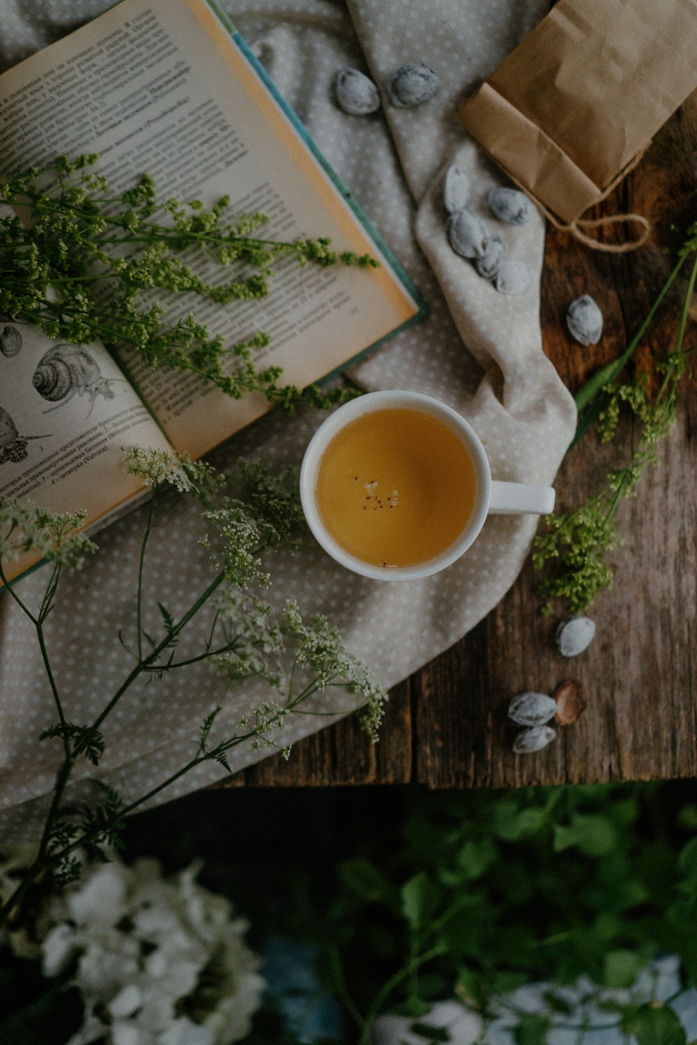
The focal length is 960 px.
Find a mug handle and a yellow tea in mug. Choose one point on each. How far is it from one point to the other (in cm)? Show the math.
Mug handle: pixel (521, 499), depth ≈ 44.1 cm
Yellow tea in mug: pixel (395, 487), depth ≈ 47.0 cm
Gap in the image plane ≈ 5.7 cm
Depth gap = 47.0 - 44.1 = 2.9 cm
Distance = sqrt(gap in the image plane^2 + depth gap^2) = sqrt(5.7^2 + 2.9^2) = 6.4 cm
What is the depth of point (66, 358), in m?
0.463
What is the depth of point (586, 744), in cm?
51.8
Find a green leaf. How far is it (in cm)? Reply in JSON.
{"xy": [586, 835], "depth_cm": 54.2}
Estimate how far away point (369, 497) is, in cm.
46.9
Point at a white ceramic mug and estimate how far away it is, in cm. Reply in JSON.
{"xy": [481, 493], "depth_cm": 44.5}
